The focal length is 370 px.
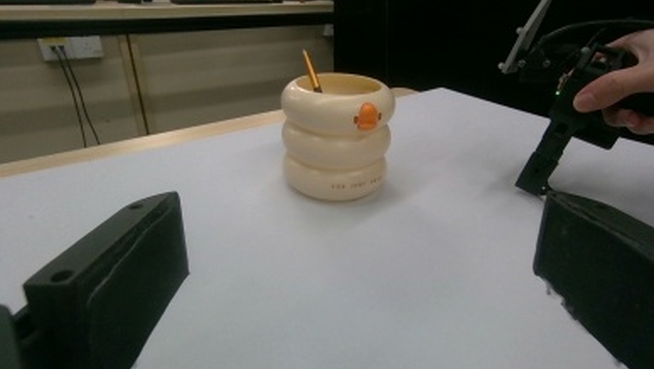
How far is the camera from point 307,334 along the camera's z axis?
0.212 metres

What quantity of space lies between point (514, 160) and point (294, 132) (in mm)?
273

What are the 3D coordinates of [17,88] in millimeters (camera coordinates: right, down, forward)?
(-992, -308, 1148)

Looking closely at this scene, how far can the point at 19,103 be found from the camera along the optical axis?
116.4 cm

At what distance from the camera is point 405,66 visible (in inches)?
58.35

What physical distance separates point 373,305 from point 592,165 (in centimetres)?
35.0

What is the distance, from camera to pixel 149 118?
1.476 meters

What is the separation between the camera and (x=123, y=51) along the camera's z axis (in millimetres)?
1311

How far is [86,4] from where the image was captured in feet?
4.381

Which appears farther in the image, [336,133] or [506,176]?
[506,176]

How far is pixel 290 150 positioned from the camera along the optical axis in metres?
0.329

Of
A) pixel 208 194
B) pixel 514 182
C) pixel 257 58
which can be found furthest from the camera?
pixel 257 58

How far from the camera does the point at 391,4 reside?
1.448 metres

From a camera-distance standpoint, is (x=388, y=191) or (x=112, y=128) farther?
(x=112, y=128)

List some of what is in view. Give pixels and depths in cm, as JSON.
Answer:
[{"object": "cream ringed pot", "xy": [337, 137], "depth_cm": 30.4}, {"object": "thin stick", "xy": [310, 69], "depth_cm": 34.7}]

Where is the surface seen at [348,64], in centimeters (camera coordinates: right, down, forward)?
(8.5, -48.6, 148.2)

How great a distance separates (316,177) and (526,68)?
0.214 m

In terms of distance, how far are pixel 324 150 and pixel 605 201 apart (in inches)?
11.04
